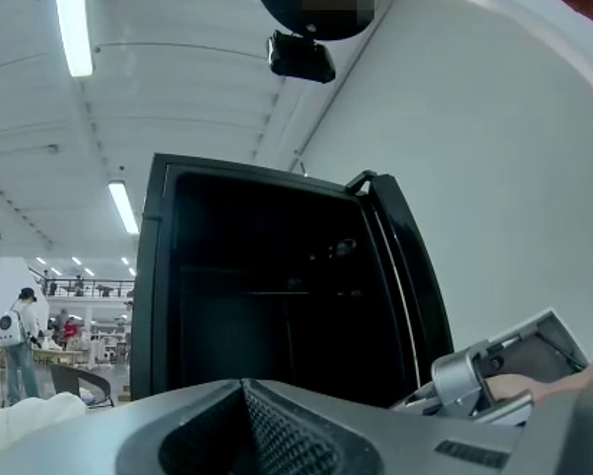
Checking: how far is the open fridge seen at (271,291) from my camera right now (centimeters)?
57.3 cm.
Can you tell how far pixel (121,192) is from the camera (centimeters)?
221.8 cm.
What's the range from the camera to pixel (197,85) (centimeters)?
182.7 cm.
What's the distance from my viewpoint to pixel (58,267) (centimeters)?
278.6 cm.
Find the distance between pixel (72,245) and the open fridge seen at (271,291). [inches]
200.3 in.
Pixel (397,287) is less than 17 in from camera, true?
Yep.
